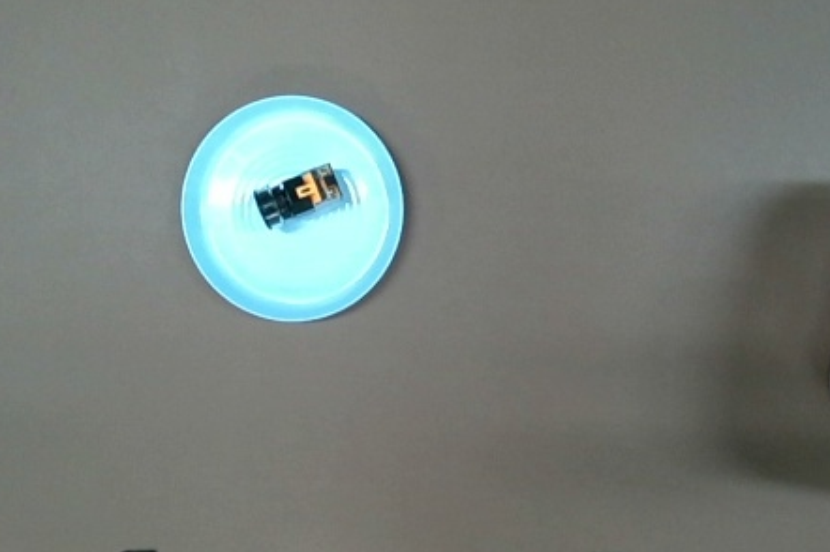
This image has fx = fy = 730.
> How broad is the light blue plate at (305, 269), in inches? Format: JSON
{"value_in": 7.3}
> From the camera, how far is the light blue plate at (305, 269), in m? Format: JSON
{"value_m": 0.615}
